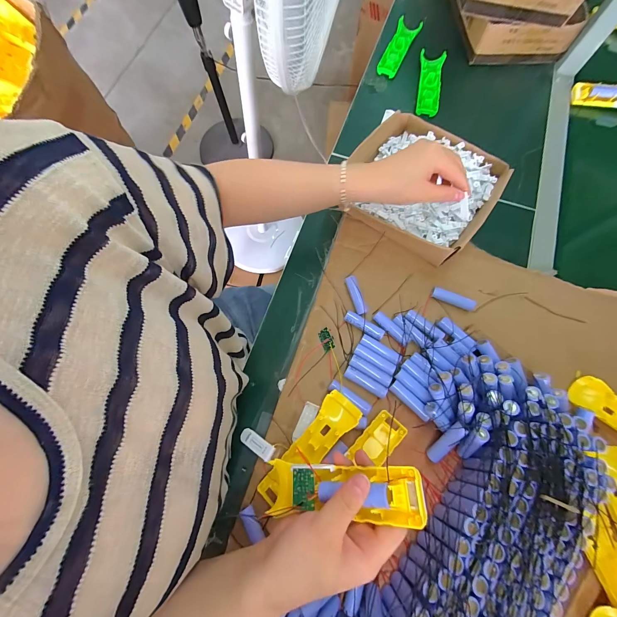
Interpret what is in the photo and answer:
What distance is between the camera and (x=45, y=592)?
0.158 meters

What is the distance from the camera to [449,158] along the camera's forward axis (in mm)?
343

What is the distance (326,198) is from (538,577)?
0.487m

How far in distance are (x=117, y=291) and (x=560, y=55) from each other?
971 mm

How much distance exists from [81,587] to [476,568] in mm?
357

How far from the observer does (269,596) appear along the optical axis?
0.747ft

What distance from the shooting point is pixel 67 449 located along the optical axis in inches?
6.71

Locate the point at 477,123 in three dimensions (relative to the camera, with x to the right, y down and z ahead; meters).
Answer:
(0.446, -0.488, 0.762)

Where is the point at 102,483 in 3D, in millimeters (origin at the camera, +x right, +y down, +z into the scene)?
(-134, 114, 187)

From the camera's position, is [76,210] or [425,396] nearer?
[76,210]

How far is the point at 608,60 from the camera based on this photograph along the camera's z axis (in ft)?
2.431

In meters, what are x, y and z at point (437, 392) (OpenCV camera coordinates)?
(0.171, 0.111, 0.381)

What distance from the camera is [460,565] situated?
1.003 feet

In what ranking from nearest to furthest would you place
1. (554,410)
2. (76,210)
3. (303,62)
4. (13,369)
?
(13,369) → (76,210) → (554,410) → (303,62)

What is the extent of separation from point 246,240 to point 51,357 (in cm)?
108.1

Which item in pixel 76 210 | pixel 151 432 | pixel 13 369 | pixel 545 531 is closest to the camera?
pixel 13 369

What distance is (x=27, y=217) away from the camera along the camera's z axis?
6.64 inches

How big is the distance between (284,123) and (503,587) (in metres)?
1.694

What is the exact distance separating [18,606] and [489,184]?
68.6 centimetres

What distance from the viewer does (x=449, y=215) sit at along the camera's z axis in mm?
502

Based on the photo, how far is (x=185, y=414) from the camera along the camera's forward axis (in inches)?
9.65

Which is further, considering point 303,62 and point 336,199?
point 303,62

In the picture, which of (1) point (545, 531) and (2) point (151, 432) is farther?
(1) point (545, 531)
